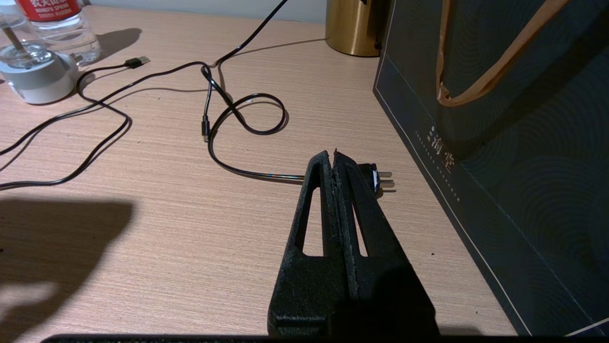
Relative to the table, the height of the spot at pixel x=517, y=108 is 12.3 cm.
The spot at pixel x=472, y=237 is 1.7 cm above the table.
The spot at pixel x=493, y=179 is 7.1 cm above the table.
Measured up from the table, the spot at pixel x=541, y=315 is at 3.1 cm.
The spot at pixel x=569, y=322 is 4.7 cm above the table.
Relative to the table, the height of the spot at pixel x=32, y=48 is 5.8 cm.
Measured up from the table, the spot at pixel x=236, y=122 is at 0.0 cm.
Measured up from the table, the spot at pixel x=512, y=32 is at 15.8 cm.
